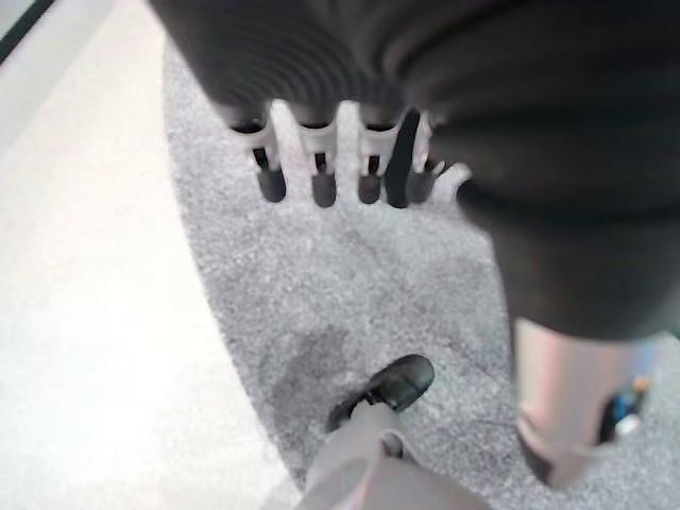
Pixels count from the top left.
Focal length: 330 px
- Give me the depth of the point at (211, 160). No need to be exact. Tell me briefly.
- About 676 millimetres.
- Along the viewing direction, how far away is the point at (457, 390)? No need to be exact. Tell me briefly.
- Approximately 553 millimetres.
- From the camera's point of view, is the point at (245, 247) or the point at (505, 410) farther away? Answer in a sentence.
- The more distant is the point at (245, 247).
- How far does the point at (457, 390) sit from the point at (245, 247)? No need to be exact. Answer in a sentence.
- It's about 462 millimetres.
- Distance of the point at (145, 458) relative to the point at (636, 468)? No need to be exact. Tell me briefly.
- Approximately 807 millimetres.
